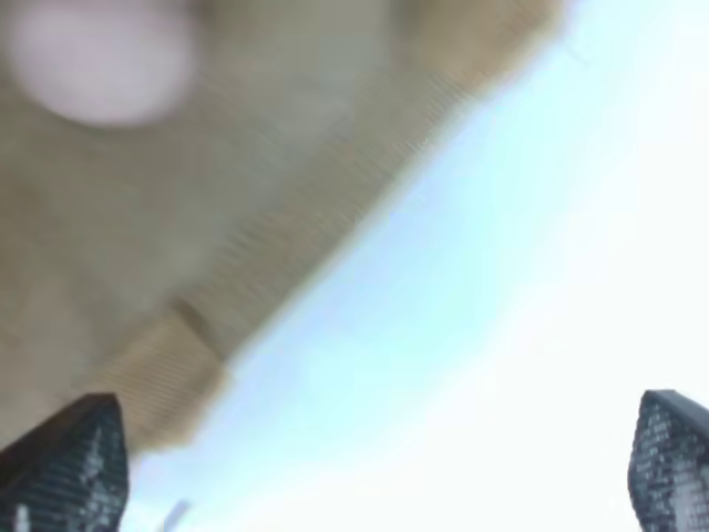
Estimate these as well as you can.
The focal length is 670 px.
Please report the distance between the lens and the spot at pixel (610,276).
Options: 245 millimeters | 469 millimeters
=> 245 millimeters
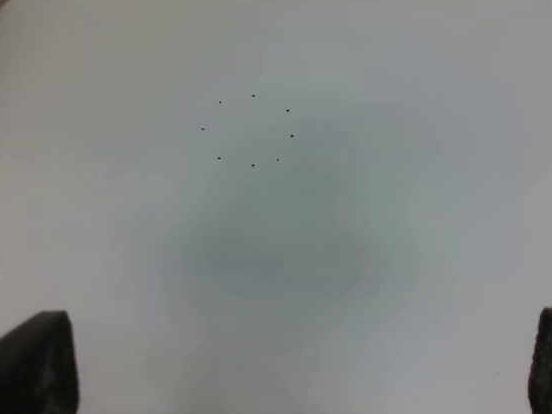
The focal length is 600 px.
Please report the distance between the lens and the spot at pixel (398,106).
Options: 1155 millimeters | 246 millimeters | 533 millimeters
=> 533 millimeters
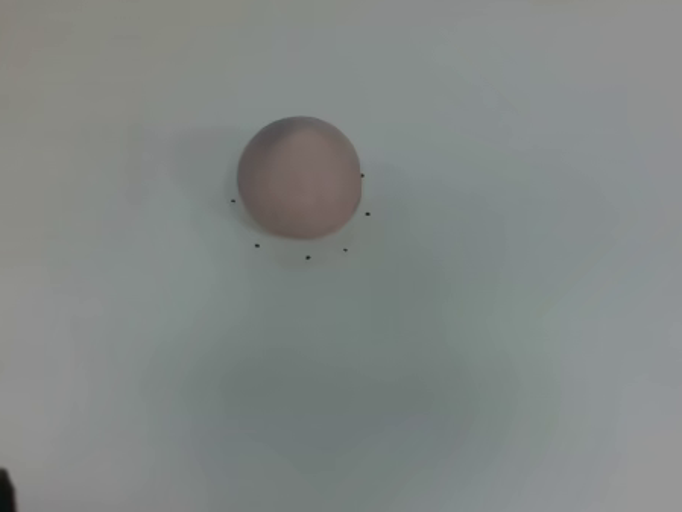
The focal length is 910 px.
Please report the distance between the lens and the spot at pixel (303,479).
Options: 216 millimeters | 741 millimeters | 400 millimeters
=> 400 millimeters
